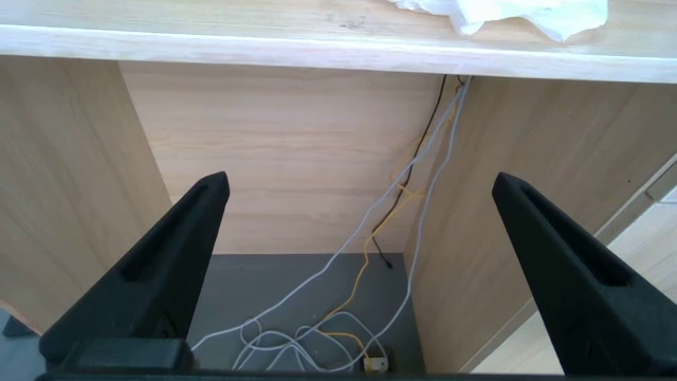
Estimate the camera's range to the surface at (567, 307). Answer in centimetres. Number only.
9.0

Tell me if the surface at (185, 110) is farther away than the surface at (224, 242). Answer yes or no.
No.

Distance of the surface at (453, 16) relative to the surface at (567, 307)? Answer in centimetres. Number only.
20.2

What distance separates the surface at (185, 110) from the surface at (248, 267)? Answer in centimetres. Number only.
56.6

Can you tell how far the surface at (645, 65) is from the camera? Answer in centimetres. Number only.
22.3

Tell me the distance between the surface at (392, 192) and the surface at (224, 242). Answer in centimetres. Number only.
57.0

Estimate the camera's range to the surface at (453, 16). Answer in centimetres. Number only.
22.5

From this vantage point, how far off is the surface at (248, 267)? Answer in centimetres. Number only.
115.7

